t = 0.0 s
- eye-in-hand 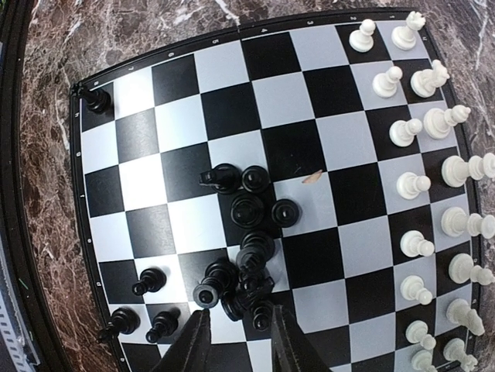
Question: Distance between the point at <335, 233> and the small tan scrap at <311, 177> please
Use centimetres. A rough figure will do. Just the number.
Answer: 3

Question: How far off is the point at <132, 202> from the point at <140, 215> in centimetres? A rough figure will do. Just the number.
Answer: 1

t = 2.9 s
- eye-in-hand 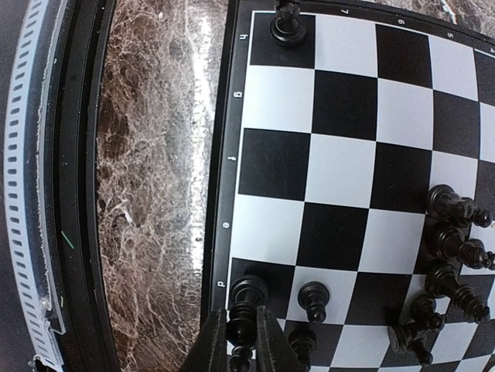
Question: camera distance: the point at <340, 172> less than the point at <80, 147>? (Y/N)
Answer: Y

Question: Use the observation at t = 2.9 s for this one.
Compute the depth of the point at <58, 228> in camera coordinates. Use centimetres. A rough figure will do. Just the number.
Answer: 17

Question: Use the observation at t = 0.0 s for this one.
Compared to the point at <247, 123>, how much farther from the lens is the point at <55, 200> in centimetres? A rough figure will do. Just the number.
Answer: 4

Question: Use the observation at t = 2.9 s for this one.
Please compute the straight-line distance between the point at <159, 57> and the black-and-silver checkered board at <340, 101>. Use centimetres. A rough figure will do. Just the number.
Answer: 11

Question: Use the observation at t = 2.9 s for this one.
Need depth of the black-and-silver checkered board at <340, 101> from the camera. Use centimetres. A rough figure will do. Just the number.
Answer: 11

